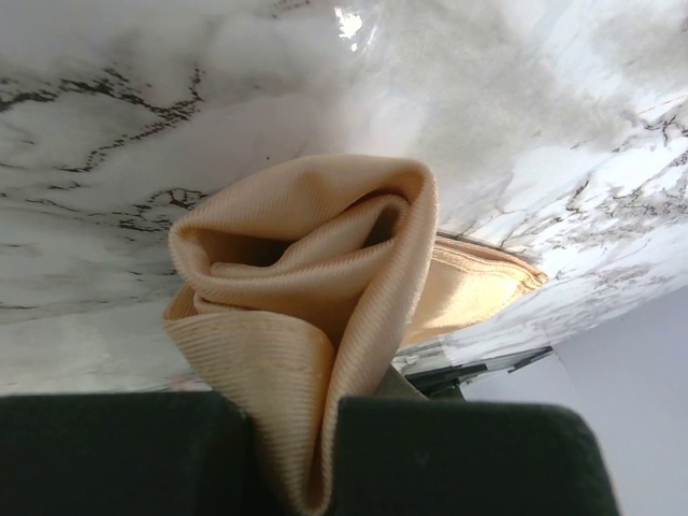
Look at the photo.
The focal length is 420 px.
(1) How far apart are the spot at [138, 200] and the spot at [363, 225] in real space, point to point?
Solution: 0.043 metres.
(2) Please compare the spot at [484, 377] and the spot at [363, 225] and say which is nearer to the camera.
Solution: The spot at [363, 225].
(3) Please compare the spot at [400, 233] and the spot at [168, 273] and say which is nearer to the camera.
Solution: The spot at [400, 233].
(4) How far from the camera would you say the spot at [294, 289] is?
Solution: 0.077 metres.
